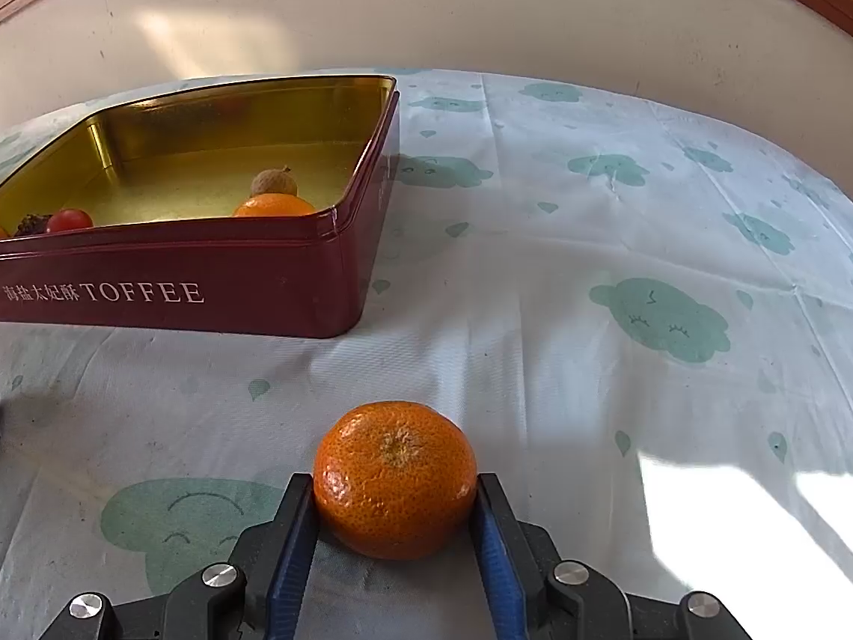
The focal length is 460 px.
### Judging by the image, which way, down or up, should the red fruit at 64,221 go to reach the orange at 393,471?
down

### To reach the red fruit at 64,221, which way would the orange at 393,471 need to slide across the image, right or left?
left

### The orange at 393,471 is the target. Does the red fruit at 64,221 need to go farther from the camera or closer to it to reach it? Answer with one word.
closer

